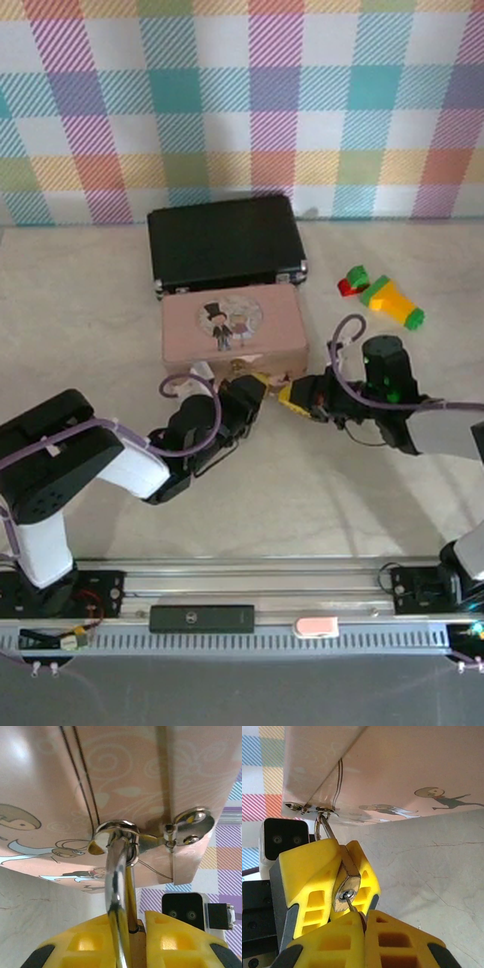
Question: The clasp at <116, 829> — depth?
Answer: approx. 6.1 centimetres

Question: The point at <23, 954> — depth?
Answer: approx. 15.1 centimetres

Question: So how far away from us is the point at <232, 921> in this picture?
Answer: approx. 17.8 centimetres

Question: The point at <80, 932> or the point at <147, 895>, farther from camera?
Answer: the point at <147, 895>

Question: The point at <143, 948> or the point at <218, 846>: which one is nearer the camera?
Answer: the point at <143, 948>

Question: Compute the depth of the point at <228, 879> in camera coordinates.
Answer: approx. 65.7 centimetres

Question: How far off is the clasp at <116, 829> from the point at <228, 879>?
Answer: approx. 71.1 centimetres

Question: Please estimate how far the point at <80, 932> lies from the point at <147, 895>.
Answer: approx. 64.9 centimetres

